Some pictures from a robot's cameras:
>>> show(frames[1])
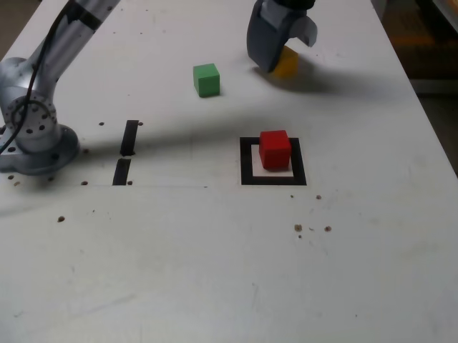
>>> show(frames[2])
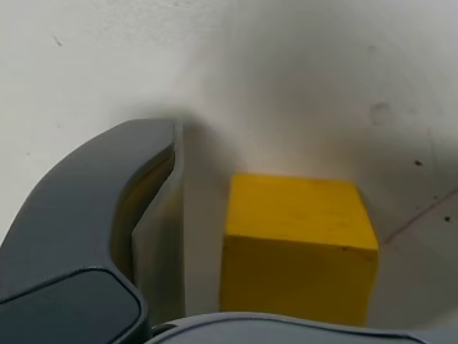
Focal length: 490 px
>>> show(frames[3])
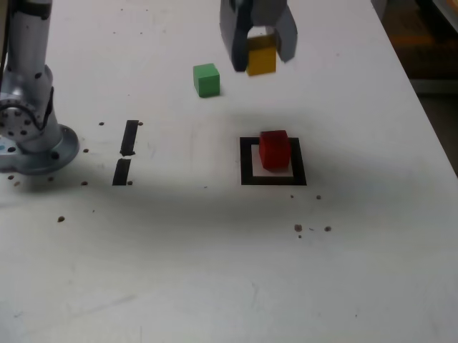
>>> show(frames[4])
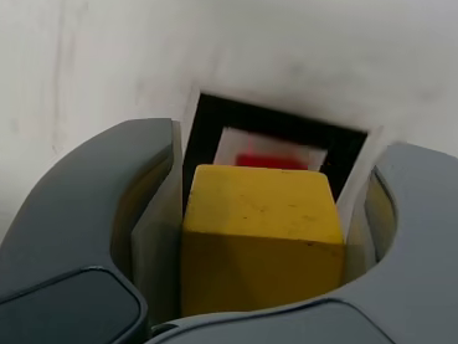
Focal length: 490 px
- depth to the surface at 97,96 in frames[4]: 27.1 cm
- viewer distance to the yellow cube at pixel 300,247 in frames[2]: 12.3 cm
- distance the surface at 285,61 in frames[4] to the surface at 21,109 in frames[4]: 15.3 cm
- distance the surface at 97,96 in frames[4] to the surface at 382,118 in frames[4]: 16.0 cm
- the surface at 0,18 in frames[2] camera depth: 14.7 cm
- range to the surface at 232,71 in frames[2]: 15.0 cm
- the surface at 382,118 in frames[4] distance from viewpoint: 28.2 cm
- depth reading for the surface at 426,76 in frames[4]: 26.9 cm
